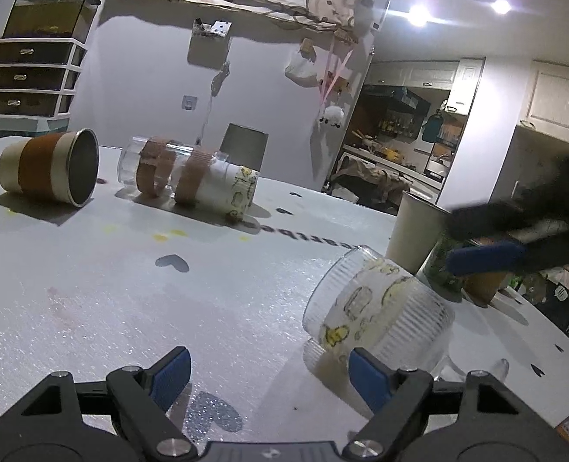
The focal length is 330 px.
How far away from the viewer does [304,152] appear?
140.1 cm

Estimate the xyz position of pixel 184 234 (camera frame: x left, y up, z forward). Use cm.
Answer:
(10.2, -0.2, 32.4)

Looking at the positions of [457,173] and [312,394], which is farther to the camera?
[457,173]

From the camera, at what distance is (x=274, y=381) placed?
0.17 m

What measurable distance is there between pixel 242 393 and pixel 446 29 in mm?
2452

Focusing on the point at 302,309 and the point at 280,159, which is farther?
the point at 280,159

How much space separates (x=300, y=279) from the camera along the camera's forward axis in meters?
0.31

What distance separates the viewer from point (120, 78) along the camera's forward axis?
1063 millimetres

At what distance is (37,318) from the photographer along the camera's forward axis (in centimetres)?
14.6

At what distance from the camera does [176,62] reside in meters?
1.11

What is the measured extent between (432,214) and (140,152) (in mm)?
384

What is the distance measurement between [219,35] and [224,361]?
1.25 meters

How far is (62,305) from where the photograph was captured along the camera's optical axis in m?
0.17

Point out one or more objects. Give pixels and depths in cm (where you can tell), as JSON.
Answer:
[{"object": "white table", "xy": [95, 299], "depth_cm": 18.4}, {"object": "ribbed glass cup", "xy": [378, 314]}]

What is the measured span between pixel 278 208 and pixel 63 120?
1.01m

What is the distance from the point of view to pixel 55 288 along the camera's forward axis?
0.18 meters

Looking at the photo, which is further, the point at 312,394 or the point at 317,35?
the point at 317,35

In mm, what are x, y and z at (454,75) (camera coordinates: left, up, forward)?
(-1358, 1297, 2168)
